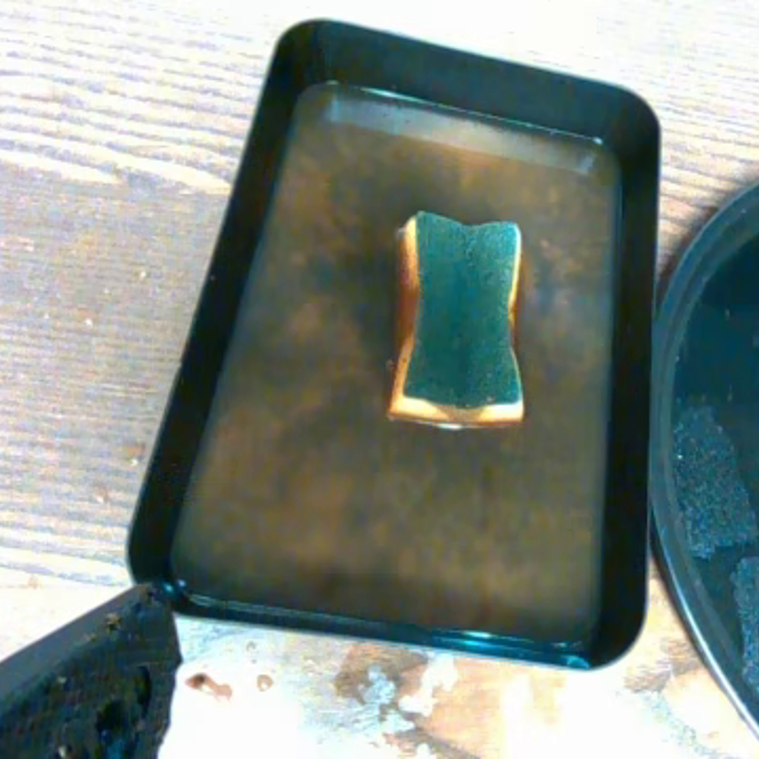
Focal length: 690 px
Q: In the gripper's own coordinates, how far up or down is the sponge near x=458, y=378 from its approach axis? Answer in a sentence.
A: For the arm to point straight at the sponge near x=458, y=378, its up/down shift in the end effector's frame is 0.050 m down.
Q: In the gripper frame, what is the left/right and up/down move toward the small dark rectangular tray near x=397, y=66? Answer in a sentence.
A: In the gripper frame, pointing the fingers straight at the small dark rectangular tray near x=397, y=66 calls for a shift of 0.036 m to the left and 0.063 m up.
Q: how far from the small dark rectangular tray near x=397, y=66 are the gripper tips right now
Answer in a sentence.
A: Distance from the claw tips to the small dark rectangular tray near x=397, y=66 is estimated at 0.304 m.
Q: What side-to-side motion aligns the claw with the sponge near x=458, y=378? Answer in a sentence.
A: For the fingers to line up with the sponge near x=458, y=378, the hand should shift 0.005 m to the left.
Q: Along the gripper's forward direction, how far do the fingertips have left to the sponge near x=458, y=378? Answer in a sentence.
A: In the gripper's forward direction, the gap from the tips to the sponge near x=458, y=378 measures 0.181 m.
